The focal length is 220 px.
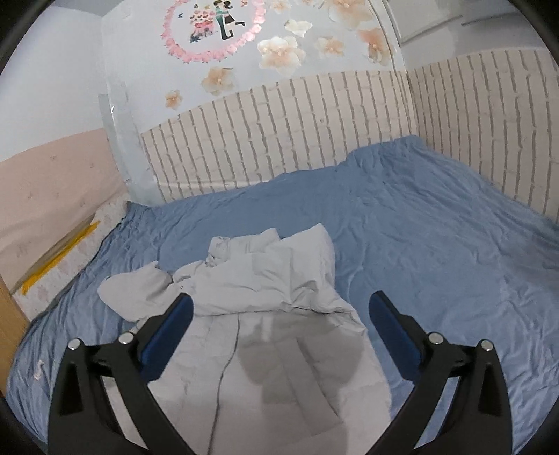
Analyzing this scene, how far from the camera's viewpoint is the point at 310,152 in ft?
4.223

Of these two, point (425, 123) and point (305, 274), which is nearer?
point (305, 274)

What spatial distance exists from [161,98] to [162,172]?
53.7cm

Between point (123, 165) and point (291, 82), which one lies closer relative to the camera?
point (291, 82)

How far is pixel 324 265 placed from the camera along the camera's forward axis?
0.395 metres

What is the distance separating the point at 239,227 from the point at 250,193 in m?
0.375

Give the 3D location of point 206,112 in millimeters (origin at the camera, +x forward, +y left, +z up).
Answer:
(1161, 463, 745)

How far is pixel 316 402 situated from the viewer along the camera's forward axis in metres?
0.207

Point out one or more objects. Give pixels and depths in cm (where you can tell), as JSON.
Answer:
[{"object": "sheet", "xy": [436, 238], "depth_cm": 50.6}, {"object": "jacket", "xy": [279, 350], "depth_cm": 31.8}, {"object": "round pink wall sticker", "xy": [213, 25]}]

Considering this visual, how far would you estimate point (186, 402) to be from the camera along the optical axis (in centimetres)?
21.6

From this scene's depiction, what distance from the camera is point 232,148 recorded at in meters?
1.279

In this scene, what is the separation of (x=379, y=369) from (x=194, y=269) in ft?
1.797

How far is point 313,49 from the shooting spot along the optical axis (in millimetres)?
958

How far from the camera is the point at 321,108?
114.9 centimetres

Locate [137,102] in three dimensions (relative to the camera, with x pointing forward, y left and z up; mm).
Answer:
(1086, 1019, 909)

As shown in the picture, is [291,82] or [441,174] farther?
[291,82]

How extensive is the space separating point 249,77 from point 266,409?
1443 millimetres

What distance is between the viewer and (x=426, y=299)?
1.167 feet
